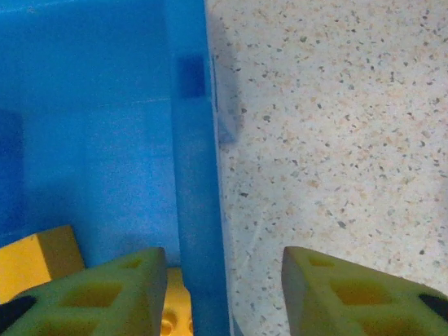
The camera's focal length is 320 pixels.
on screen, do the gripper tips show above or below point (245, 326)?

Above

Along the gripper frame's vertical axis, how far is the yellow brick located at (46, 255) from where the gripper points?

Down: 54 mm

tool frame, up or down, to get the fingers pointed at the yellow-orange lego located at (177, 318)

Down

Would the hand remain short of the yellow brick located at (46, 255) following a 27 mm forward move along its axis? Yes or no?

Yes

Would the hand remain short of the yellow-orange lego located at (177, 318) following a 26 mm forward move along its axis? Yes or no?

Yes

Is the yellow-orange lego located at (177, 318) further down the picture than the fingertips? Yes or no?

Yes

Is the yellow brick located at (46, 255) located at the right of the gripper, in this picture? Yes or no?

No

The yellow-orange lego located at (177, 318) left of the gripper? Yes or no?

Yes

